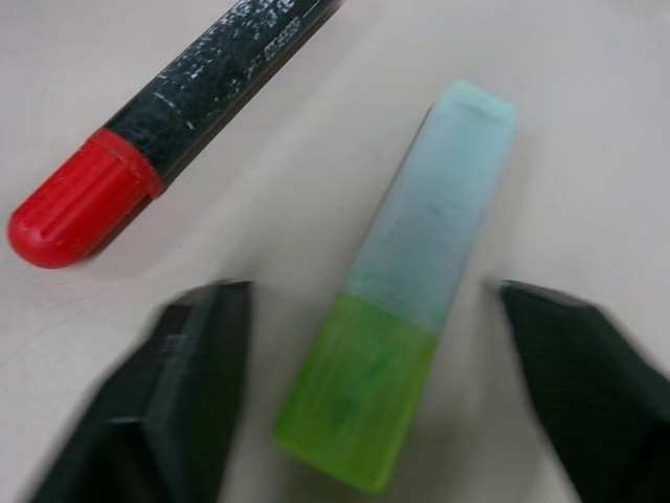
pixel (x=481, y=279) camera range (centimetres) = 10.6
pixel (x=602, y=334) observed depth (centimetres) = 6.9
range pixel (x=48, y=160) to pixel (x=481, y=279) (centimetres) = 11.2
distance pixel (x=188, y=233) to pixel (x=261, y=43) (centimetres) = 5.5
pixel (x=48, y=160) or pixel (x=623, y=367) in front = pixel (x=623, y=367)
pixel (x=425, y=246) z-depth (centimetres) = 9.5
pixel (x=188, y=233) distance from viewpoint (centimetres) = 10.0
